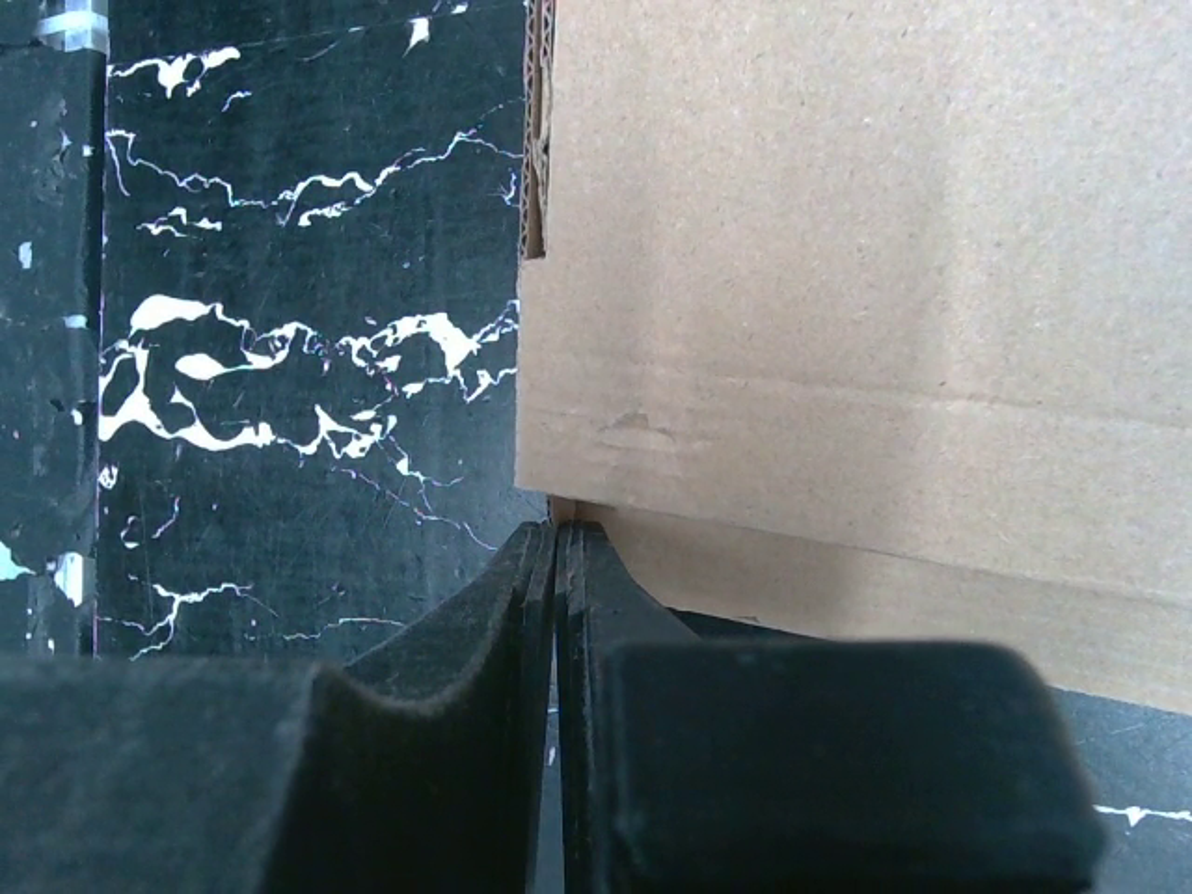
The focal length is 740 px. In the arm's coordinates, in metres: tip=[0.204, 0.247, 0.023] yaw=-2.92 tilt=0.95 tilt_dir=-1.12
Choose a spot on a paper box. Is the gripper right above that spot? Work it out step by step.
Paper box: pixel (857, 259)
Where the gripper would land: (557, 536)
Error right in the picture ≈ 0.056 m
Error up in the picture ≈ 0.043 m
Picture right, in the arm's axes = (cos(yaw), sin(yaw)) = (cos(-2.92), sin(-2.92)) = (-0.976, -0.220)
Picture up, in the arm's axes = (-sin(yaw), cos(yaw)) = (0.220, -0.976)
Move = error right · picture right + error up · picture up = 0.056 · (-0.976, -0.220) + 0.043 · (0.220, -0.976) = (-0.045, -0.054) m
Target = tip + move = (0.204, 0.247) + (-0.045, -0.054) = (0.159, 0.193) m
Distance to move = √((-0.045)² + (-0.054)²) = 0.070 m
Lined up (within 0.02 m)? 0.070 ≥ 0.02, so no
